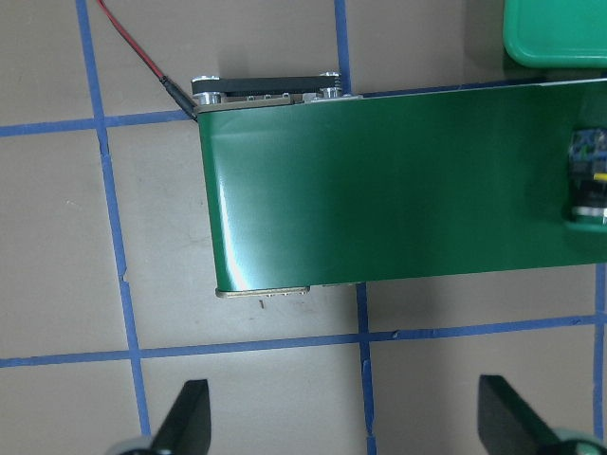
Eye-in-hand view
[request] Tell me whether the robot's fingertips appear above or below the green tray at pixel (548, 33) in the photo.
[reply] In the photo, the robot's fingertips are below the green tray at pixel (548, 33).
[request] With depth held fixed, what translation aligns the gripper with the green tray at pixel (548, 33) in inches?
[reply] That's 8.2 inches to the right and 8.2 inches up.
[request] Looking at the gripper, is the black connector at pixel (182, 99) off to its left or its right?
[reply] I'm going with left.
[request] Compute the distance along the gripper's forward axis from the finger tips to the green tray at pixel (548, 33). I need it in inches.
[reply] 10.6 inches ahead.
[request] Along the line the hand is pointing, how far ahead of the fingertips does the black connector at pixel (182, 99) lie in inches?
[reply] About 10.7 inches, forward only.
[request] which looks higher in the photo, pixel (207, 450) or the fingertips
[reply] In the photo, the fingertips appear higher than pixel (207, 450).
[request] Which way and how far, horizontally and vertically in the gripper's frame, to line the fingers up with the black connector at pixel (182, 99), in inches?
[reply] The in-plane displacement from the gripper axis to the black connector at pixel (182, 99) amounts to 5.2 inches to the left and 5.9 inches up.
